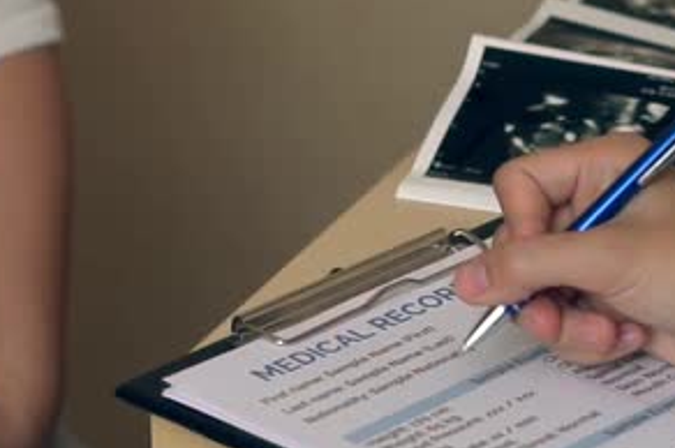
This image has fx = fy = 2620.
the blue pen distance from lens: 89.1 cm
